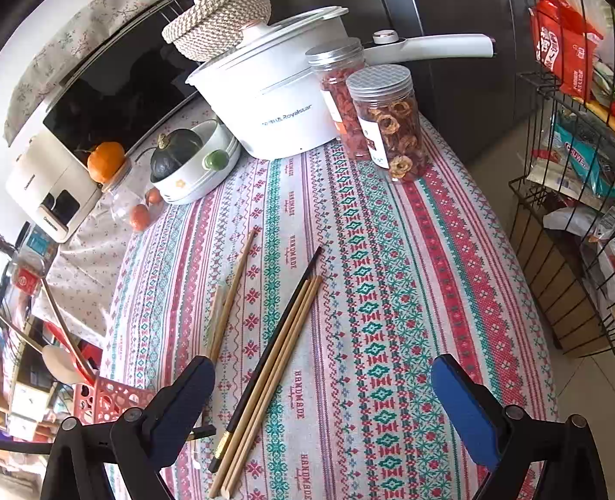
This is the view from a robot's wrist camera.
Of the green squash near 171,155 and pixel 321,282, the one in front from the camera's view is pixel 321,282.
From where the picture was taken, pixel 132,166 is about 408 mm away.
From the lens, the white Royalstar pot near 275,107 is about 285 mm away.
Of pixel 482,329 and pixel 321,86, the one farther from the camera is pixel 321,86.
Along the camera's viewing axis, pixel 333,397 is 180 mm out.
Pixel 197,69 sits 309 mm from the camera.
